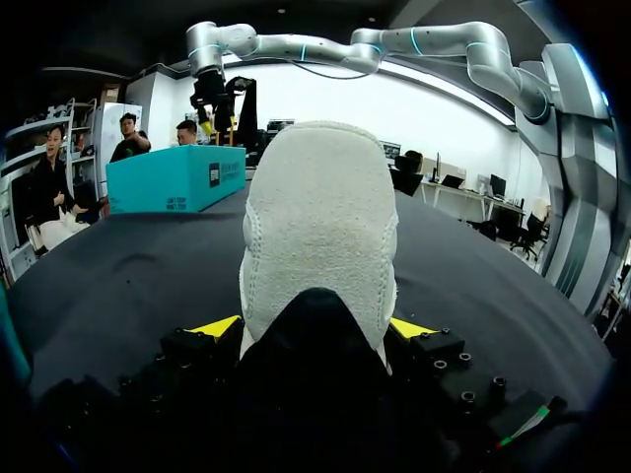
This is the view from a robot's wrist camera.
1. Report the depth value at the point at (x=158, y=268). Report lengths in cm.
18 cm
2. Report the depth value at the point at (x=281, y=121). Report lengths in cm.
245 cm
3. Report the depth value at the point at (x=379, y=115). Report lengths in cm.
269 cm
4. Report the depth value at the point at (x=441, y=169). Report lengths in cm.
289 cm
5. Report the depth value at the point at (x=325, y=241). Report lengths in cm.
8 cm
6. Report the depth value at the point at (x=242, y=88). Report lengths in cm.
183 cm
